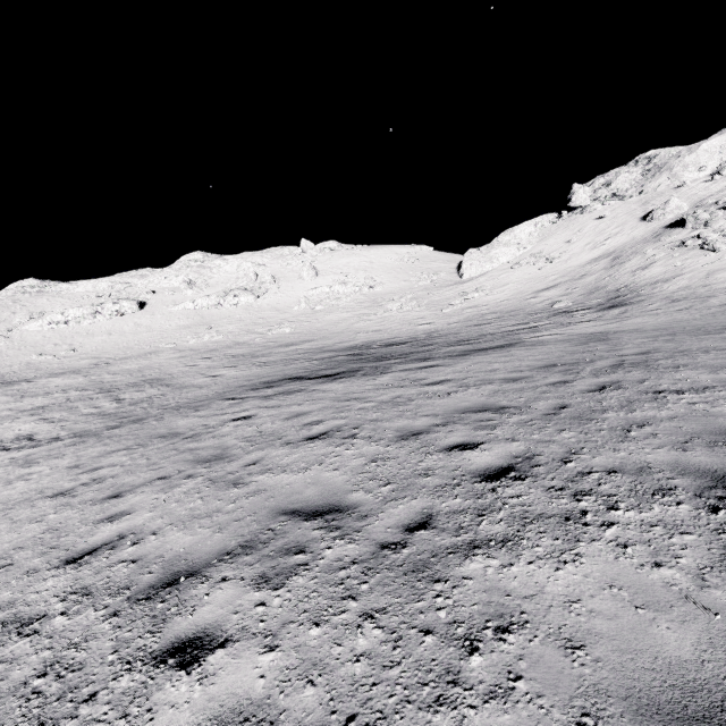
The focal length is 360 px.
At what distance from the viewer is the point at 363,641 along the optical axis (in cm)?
269

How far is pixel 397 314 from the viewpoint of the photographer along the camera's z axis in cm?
3881

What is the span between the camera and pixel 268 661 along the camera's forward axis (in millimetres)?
2713

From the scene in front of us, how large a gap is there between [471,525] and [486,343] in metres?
15.4

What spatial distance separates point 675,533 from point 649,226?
43.1 metres

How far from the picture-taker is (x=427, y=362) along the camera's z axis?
14.5m

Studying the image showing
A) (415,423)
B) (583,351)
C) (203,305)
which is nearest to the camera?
(415,423)

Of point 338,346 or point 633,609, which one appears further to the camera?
point 338,346

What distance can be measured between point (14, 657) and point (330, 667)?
339 centimetres

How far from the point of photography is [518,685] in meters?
2.18

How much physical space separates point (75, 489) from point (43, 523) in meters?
1.52

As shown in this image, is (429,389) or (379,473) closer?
(379,473)

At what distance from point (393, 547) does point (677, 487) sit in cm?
294

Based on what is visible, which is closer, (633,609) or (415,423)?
(633,609)

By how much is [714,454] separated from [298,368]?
1719cm

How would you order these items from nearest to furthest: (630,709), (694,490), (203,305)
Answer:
(630,709)
(694,490)
(203,305)

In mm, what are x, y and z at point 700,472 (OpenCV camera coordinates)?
(3561, 1155, 3830)

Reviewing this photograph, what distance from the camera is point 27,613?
4.17 metres

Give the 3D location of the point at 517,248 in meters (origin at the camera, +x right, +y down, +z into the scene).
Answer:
(20.30, -14.95, 47.59)

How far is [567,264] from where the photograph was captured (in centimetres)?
3716

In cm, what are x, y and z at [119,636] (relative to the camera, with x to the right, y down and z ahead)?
(-228, 256, 339)

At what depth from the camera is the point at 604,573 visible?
9.30 ft

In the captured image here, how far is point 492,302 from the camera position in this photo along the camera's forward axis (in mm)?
35281
